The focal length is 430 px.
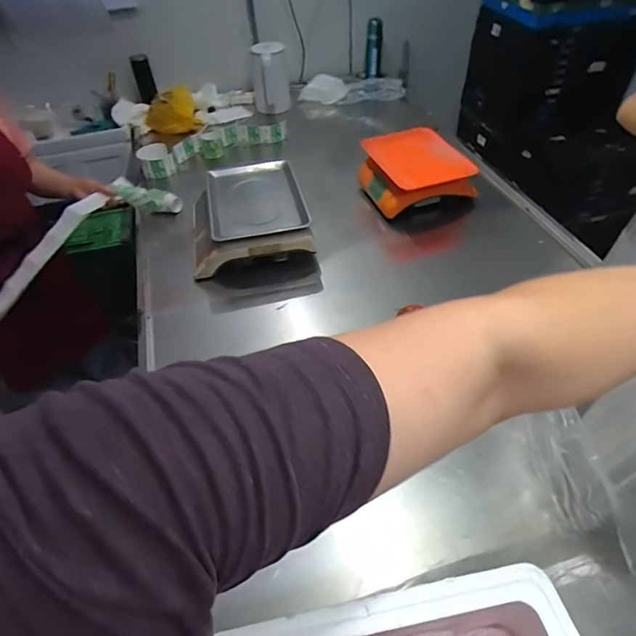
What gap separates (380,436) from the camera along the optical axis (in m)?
0.215

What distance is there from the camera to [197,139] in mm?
1372

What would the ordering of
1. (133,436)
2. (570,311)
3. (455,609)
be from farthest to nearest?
(455,609) → (570,311) → (133,436)

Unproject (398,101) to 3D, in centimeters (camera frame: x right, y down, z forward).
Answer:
(29.1, -77.9, 155.3)

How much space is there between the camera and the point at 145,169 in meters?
1.330

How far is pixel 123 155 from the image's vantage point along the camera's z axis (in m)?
1.375

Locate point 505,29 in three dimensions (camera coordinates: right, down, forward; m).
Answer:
(0.720, -1.108, 1.657)

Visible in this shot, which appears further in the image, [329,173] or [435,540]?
[329,173]

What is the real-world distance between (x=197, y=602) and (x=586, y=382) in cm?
25.3

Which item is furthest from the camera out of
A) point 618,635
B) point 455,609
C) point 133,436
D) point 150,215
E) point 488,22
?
point 488,22

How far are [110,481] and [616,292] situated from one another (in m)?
0.303

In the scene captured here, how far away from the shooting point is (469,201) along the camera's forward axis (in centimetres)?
122.4

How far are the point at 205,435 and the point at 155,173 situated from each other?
4.332 ft

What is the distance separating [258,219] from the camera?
1.041 meters

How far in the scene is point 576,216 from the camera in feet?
6.005

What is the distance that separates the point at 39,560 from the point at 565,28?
203.0 cm

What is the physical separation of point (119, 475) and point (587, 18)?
2.061 meters

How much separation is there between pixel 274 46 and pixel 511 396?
1.517 metres

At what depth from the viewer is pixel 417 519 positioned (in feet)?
2.321

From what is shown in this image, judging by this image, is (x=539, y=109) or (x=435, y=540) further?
(x=539, y=109)

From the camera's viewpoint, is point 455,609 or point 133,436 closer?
point 133,436

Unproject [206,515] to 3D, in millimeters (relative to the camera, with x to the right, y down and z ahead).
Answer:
(-44, 79, 172)

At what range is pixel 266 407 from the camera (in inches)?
8.00
